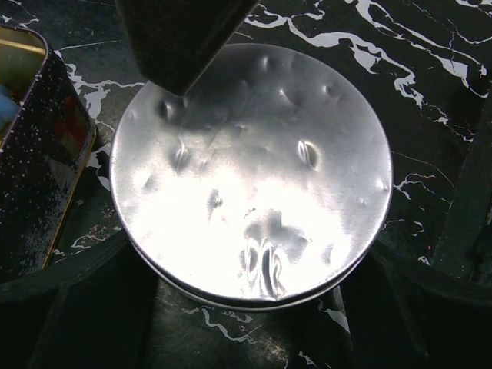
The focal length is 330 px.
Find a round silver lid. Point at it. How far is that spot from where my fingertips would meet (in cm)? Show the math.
Where the fingertips would meet: at (246, 227), depth ~ 14.9 cm
Round silver lid: at (251, 159), depth ~ 9.3 cm
Ahead = object depth - fingertip depth = 9.3 - 14.9 = -5.6 cm
Right of the fingertips ~ 0.2 cm
Down from the fingertips ~ -2.6 cm
Distance = sqrt(ahead**2 + right**2 + down**2) = sqrt((-5.6)**2 + 0.2**2 + (-2.6)**2) = 6.2 cm
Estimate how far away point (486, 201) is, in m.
0.185
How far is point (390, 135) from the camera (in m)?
0.189
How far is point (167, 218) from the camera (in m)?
0.087
